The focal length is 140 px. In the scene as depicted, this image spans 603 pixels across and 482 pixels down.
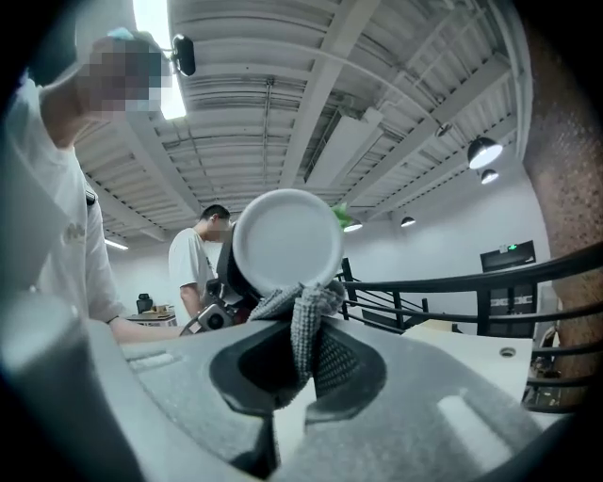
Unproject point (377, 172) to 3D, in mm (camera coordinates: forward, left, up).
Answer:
(2603, -1555, 1430)

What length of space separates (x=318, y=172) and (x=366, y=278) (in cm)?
407.0

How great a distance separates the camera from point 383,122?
1576 millimetres

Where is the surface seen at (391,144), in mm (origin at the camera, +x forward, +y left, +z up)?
(2021, -1594, 1740)

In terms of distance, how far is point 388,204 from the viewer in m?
4.37

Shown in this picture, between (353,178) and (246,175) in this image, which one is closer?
(246,175)

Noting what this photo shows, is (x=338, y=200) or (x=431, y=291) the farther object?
(x=338, y=200)

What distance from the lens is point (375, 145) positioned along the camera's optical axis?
2053 mm

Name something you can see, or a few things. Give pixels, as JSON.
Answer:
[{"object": "grey woven cloth", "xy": [303, 325]}]

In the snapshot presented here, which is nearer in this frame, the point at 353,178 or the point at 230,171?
the point at 230,171

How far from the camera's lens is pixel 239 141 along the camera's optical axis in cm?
163.9

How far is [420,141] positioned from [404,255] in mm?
4988

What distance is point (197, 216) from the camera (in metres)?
2.60

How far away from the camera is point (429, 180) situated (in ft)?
9.62

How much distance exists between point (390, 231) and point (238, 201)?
18.558ft

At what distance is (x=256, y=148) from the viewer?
6.003 ft

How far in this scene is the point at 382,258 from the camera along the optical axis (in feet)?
16.58

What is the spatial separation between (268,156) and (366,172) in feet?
7.02
